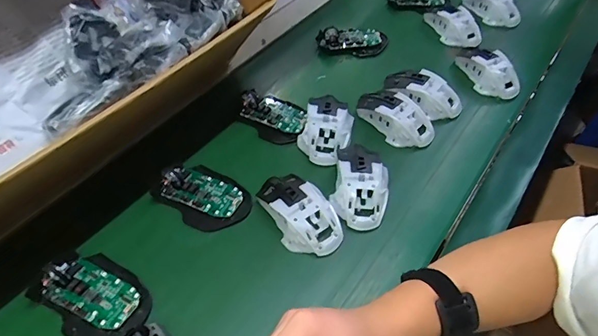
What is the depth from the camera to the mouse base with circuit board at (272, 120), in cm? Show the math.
Edges: (241, 100), (305, 124)
True size across the line of sight ≈ 9.4 cm
Size in the image = √((305 − 241)² + (124 − 100)²) = 68 px
Focal length ≈ 400 px
Depth = focal length × true size / size in the image = 400 × 9.4 / 68 = 55.3 cm
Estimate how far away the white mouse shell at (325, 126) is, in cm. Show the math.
Edges: (334, 97), (314, 164)
True size across the line of sight ≈ 9.1 cm
Size in the image = √((334 − 314)² + (164 − 97)²) = 70 px
Depth = focal length × true size / size in the image = 400 × 9.1 / 70 = 52.0 cm
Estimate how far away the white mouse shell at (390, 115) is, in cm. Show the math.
Edges: (366, 93), (424, 147)
True size across the line of sight ≈ 10.9 cm
Size in the image = √((424 − 366)² + (147 − 93)²) = 79 px
Depth = focal length × true size / size in the image = 400 × 10.9 / 79 = 55.2 cm
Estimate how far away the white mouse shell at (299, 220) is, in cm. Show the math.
Edges: (279, 177), (324, 256)
True size across the line of sight ≈ 10.3 cm
Size in the image = √((324 − 279)² + (256 − 177)²) = 91 px
Depth = focal length × true size / size in the image = 400 × 10.3 / 91 = 45.3 cm
